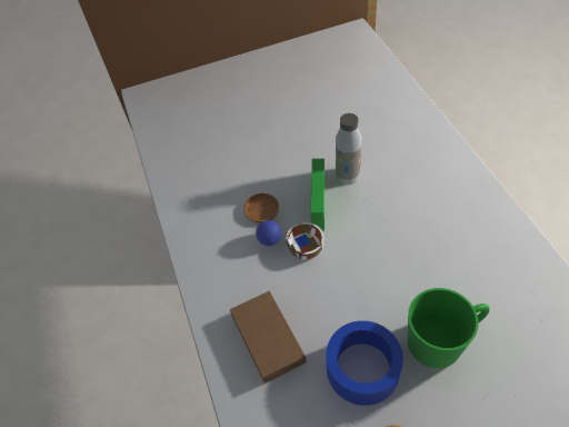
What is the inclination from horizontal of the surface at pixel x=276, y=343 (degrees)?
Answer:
0
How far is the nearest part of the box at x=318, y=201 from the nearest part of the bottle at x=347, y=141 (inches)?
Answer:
0.8
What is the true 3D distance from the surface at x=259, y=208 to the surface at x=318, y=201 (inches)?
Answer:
4.7
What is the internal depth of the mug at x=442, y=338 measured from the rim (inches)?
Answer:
3.0
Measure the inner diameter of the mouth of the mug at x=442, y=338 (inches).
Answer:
3.4
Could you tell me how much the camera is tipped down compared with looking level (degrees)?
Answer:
53
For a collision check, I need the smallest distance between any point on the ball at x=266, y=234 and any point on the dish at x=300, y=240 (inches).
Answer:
0.4
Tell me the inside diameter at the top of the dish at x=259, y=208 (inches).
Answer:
2.3
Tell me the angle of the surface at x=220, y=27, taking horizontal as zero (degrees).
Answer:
90
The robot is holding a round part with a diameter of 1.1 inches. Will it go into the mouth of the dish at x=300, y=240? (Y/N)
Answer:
Y
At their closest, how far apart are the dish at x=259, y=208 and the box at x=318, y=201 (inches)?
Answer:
2.3
